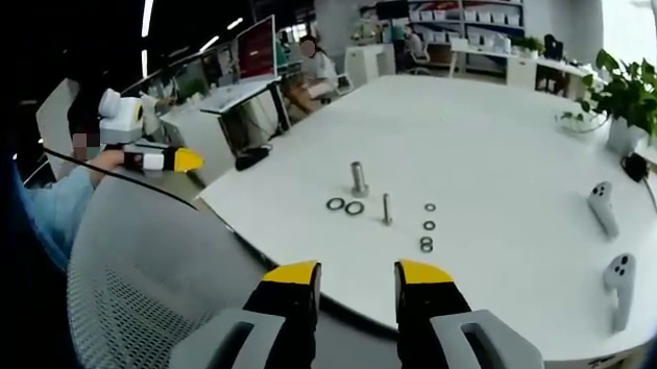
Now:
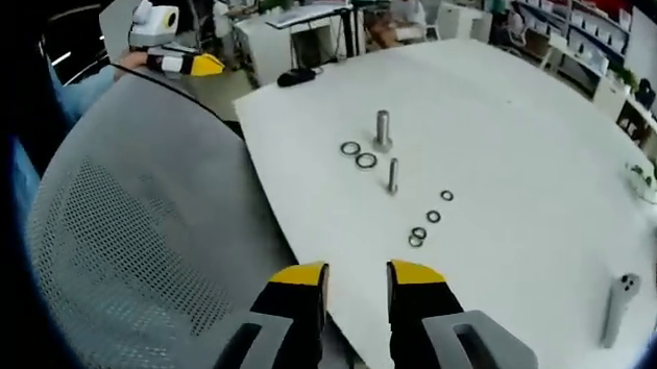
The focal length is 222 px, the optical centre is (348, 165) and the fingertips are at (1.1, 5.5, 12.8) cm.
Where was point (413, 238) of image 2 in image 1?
[424, 245]
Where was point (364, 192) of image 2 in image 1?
[362, 232]
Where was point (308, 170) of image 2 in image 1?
[307, 233]
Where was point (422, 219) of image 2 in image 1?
[421, 230]
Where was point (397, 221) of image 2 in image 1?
[401, 242]
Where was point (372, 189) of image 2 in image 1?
[369, 227]
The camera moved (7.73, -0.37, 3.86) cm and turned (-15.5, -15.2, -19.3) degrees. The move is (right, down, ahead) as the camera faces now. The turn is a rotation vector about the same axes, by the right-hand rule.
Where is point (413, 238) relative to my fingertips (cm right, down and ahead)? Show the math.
Same point in image 1: (424, 245)
Lens distortion: small
Without the rotation = (424, 245) rotated by (15.5, 15.2, 19.3) degrees = (464, 219)
Shift in x = 464 − 413 = 51 px
Pixels from centre = 464 − 348 = 116 px
Depth = (focal length × move right − pixels from centre × move ahead) / shift = (222 × 7.73 − 116 × 3.86) / 51 = (1716.06 − 447.76) / 51 = 1268.3 / 51 = 24.9 cm
Right of the camera ≈ 7.8 cm
Down from the camera ≈ 8.8 cm
Offset = (right, down, depth) − fingertips = (7.8, 8.8, 24.9) − (1.1, 5.5, 12.8) = (6.7, 3.3, 12.1) cm
Would the fingertips close on that exact spot? no
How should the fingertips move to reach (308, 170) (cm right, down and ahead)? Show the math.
Same point in image 1: (307, 233)
Lens distortion: small
Without the rotation = (307, 233) rotated by (15.5, 15.2, 19.3) degrees = (357, 164)
Shift in x = 357 − 308 = 49 px
Pixels from centre = 357 − 348 = 9 px
Depth = (focal length × move right − pixels from centre × move ahead) / shift = (222 × 7.73 − 9 × 3.86) / 49 = (1716.06 − 34.74) / 49 = 1681.32 / 49 = 34.3 cm
Right of the camera ≈ -6.4 cm
Down from the camera ≈ 0.8 cm
Offset = (right, down, depth) − fingertips = (-6.4, 0.8, 34.3) − (1.1, 5.5, 12.8) = (-7.5, -4.7, 21.5) cm
Would the fingertips close on that exact spot? no
